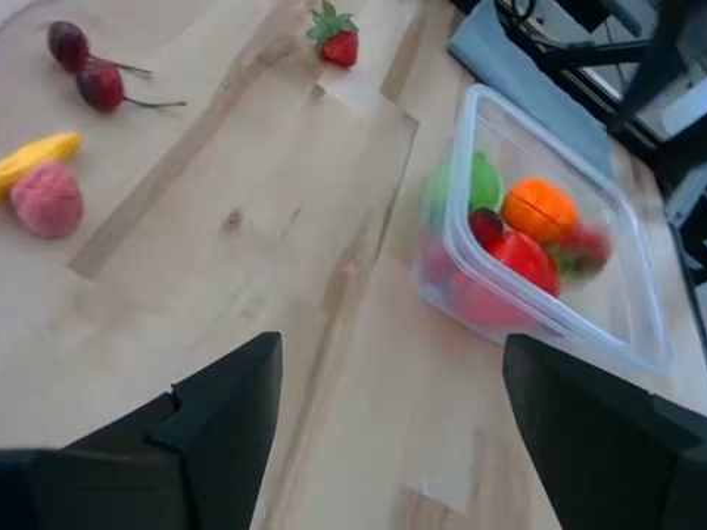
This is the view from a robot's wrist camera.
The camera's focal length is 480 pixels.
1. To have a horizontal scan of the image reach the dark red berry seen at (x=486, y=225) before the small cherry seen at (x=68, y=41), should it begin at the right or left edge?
right
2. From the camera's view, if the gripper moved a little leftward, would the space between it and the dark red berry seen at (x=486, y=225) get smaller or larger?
larger
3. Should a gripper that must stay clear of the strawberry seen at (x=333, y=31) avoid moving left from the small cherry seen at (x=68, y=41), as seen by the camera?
no
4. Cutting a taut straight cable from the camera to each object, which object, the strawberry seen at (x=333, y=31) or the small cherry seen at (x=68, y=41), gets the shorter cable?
the small cherry
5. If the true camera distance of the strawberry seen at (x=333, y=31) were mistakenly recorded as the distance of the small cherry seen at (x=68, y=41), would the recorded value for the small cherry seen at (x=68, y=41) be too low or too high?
too high
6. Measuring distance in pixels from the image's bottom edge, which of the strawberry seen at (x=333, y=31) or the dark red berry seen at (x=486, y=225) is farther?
the strawberry
